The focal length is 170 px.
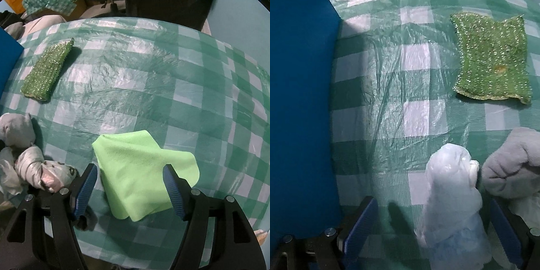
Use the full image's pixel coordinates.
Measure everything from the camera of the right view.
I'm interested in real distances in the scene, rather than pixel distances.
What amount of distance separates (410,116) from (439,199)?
63 millimetres

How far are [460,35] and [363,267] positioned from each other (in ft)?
0.740

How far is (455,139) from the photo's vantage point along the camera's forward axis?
4.66 inches

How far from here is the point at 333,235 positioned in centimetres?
6.8

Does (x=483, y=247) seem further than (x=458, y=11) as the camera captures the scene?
No

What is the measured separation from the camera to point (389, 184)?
12.1 centimetres

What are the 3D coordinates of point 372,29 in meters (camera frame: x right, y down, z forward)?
(-0.035, -0.103, 0.137)

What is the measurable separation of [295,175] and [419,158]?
90 mm

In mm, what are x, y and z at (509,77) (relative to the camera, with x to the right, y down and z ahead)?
(79, -48, 107)

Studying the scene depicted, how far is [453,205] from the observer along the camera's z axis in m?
0.094

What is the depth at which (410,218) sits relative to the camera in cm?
11.7

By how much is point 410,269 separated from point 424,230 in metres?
0.054

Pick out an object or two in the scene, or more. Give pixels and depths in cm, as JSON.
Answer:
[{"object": "grey toy", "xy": [520, 160], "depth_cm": 8.3}]

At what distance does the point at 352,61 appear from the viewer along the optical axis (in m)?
0.136

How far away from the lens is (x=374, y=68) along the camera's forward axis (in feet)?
0.433

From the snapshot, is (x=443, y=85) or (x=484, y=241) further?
(x=443, y=85)

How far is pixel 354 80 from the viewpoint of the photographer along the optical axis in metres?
0.133

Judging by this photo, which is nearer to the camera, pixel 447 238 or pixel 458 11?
pixel 447 238
